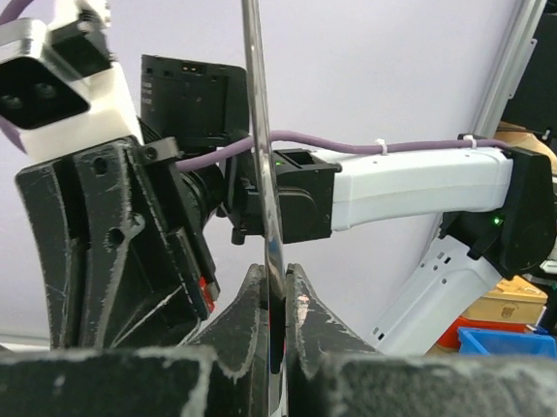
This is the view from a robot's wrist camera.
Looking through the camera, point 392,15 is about 61.4 cm away.
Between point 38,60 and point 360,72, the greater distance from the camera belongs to point 360,72.
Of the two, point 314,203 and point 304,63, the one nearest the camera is point 314,203.
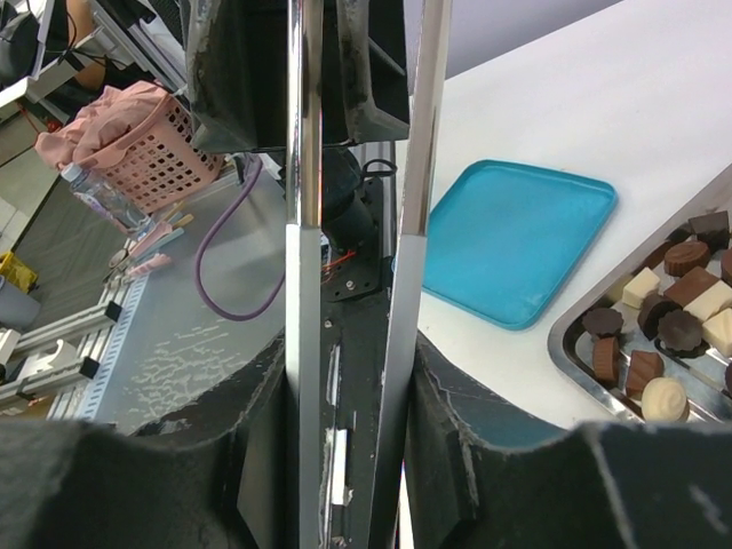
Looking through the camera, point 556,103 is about 61.7 cm away.
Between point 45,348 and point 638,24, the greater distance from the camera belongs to point 45,348.
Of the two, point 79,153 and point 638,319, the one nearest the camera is point 638,319.
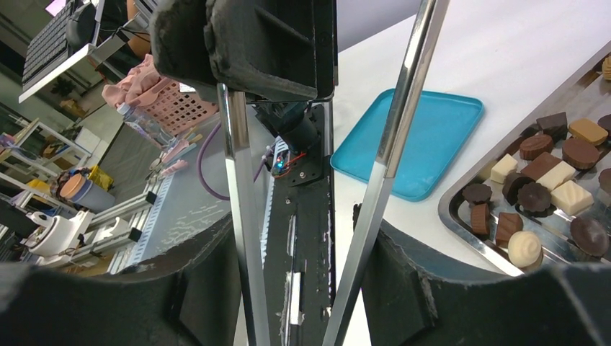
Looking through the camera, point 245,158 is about 10.0 cm away.
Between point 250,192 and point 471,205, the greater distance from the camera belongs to point 471,205.
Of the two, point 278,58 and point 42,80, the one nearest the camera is point 278,58.
